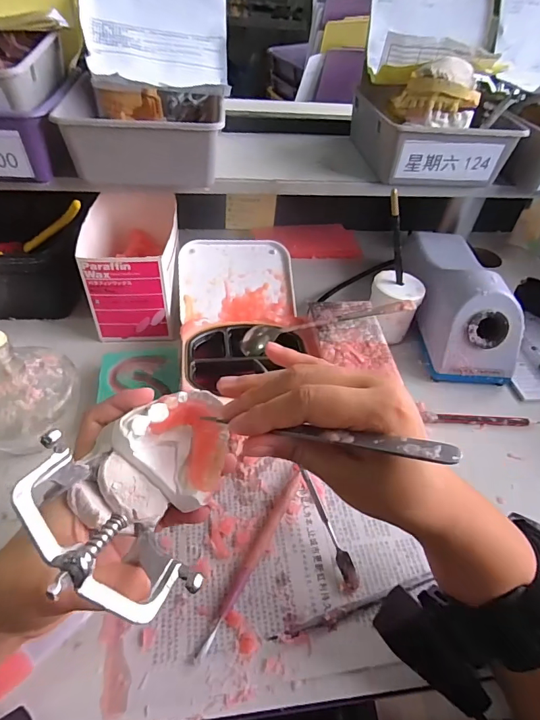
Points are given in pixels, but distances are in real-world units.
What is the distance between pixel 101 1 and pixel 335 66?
45.9cm

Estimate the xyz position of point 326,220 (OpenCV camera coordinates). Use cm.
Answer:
(9.4, -23.2, 68.6)

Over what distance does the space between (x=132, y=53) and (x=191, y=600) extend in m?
0.517

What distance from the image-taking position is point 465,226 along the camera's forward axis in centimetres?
59.3

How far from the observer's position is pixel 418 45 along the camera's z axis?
455mm

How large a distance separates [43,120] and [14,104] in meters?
0.023

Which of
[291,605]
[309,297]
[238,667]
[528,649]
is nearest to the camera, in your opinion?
[528,649]

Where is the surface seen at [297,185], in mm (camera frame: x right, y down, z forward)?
(31, -198, 470)

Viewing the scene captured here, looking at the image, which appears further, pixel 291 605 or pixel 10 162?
pixel 10 162

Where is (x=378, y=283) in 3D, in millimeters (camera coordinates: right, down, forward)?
(120, -84, 458)

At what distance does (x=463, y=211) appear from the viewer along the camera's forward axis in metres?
0.581

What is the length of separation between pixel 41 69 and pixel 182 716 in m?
0.534

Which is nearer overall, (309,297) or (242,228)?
(309,297)

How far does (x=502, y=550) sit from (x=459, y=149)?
1.338 feet

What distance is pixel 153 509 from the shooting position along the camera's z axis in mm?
226

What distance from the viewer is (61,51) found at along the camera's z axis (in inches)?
18.12

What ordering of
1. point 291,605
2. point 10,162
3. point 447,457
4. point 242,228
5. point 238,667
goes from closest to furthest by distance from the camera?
point 447,457 < point 238,667 < point 291,605 < point 10,162 < point 242,228

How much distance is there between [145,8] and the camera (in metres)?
0.450

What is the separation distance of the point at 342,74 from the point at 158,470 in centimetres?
81.6

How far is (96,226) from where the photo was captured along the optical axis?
1.507 feet

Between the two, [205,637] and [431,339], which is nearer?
[205,637]

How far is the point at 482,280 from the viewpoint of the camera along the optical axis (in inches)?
16.72

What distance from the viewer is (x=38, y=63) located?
38.3 cm
